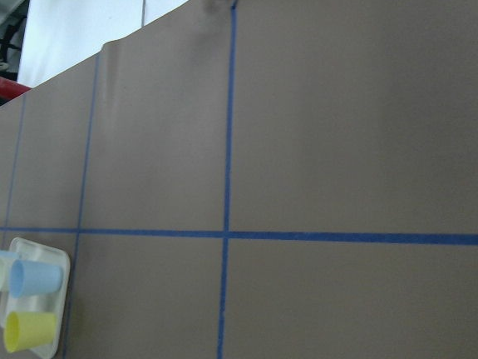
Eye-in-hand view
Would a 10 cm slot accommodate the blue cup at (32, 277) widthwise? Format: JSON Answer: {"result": true}
